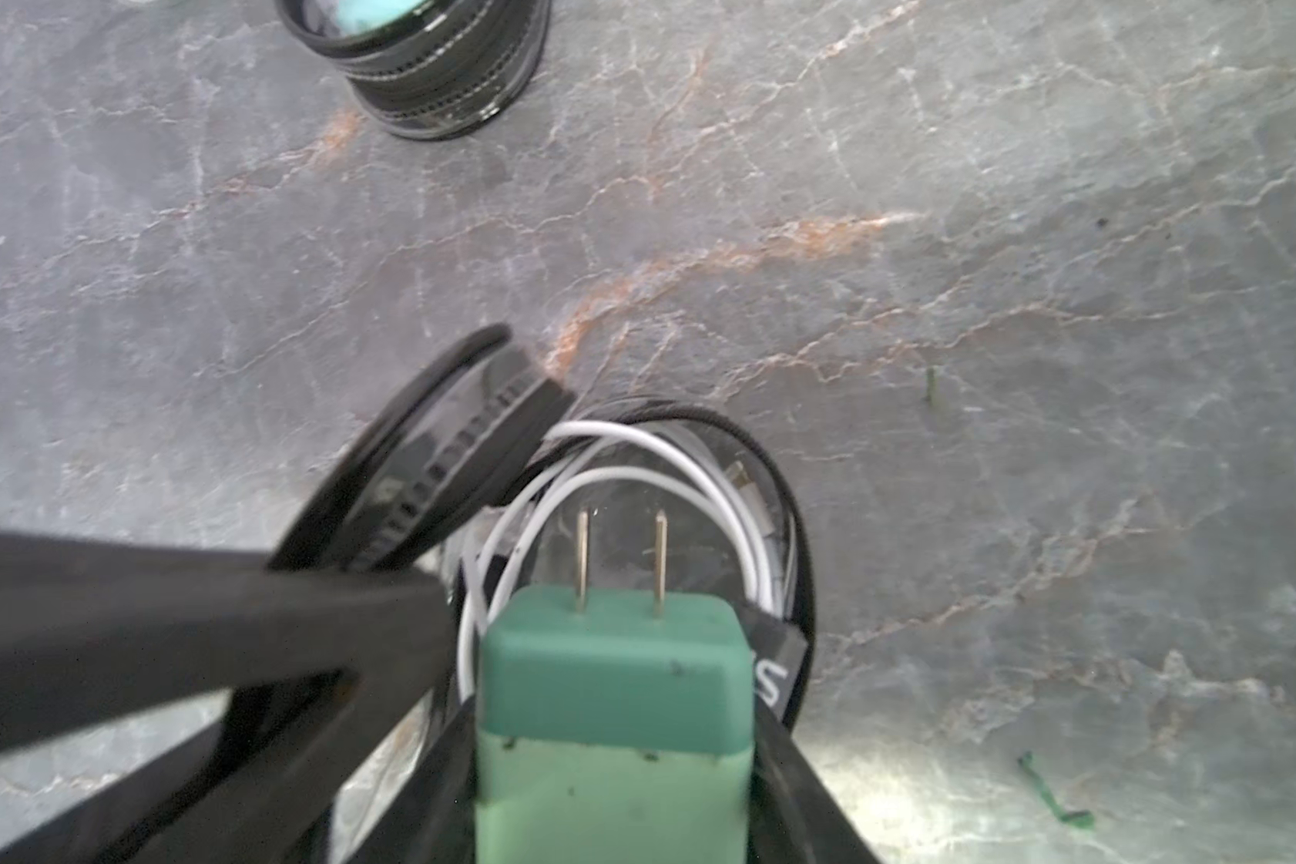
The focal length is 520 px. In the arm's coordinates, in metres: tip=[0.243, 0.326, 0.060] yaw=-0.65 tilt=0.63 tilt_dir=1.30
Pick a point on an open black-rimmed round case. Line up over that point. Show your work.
Open black-rimmed round case: pixel (785, 543)
Spot straight below the gripper: (610, 728)
Error right in the picture ~ 0.035 m
Error up in the picture ~ 0.029 m
Picture right, in the arm's axes = (cos(yaw), sin(yaw)) = (cos(-0.65), sin(-0.65)) = (0.796, -0.605)
Picture up, in the arm's axes = (-sin(yaw), cos(yaw)) = (0.605, 0.796)
Move = error right * picture right + error up * picture up = 0.035 * (0.796, -0.605) + 0.029 * (0.605, 0.796) = (0.045, 0.002) m
New position = tip + move = (0.243, 0.326) + (0.045, 0.002) = (0.288, 0.328) m
Length of the move = sqrt(0.045**2 + 0.002**2) = 0.045 m
Lined up before the move (within 0.02 m)? 0.045 >= 0.02, so no
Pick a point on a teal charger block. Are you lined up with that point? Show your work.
Teal charger block: pixel (616, 704)
Spot straight below the gripper: (610, 728)
Error right in the picture ~ 0.008 m
Error up in the picture ~ 0.013 m
Picture right, in the arm's axes = (cos(yaw), sin(yaw)) = (cos(-0.65), sin(-0.65)) = (0.796, -0.605)
Picture up, in the arm's axes = (-sin(yaw), cos(yaw)) = (0.605, 0.796)
Move = error right * picture right + error up * picture up = 0.008 * (0.796, -0.605) + 0.013 * (0.605, 0.796) = (0.014, 0.006) m
New position = tip + move = (0.243, 0.326) + (0.014, 0.006) = (0.257, 0.332) m
Length of the move = sqrt(0.014**2 + 0.006**2) = 0.015 m
Lined up (within 0.02 m)? 0.015 < 0.02, so yes
